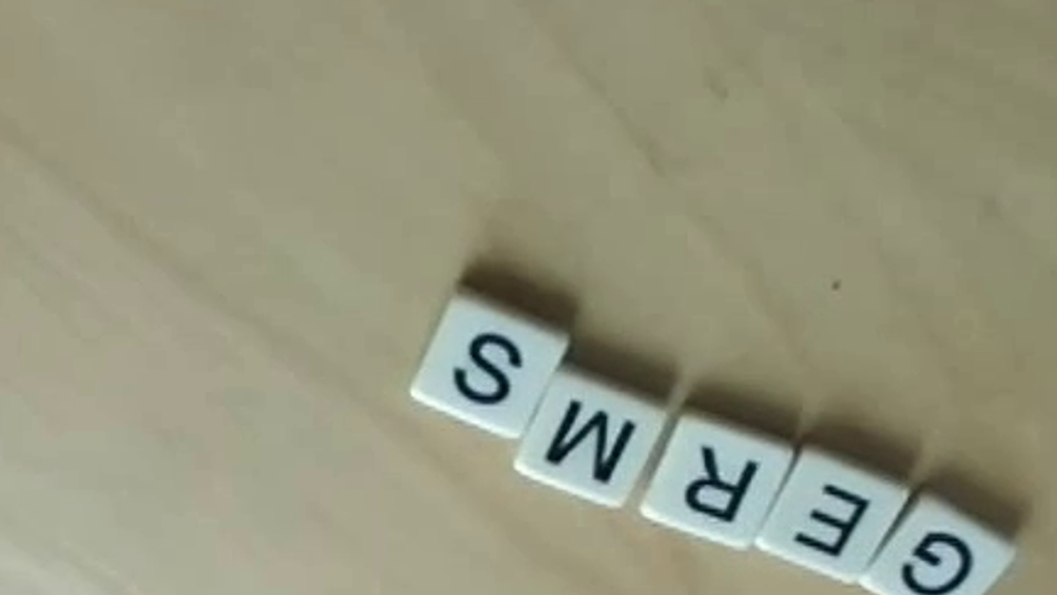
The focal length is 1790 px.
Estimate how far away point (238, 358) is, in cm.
26.8
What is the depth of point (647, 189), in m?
0.257
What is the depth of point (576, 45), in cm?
24.7
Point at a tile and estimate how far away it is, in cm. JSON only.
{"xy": [485, 368], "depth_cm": 26.8}
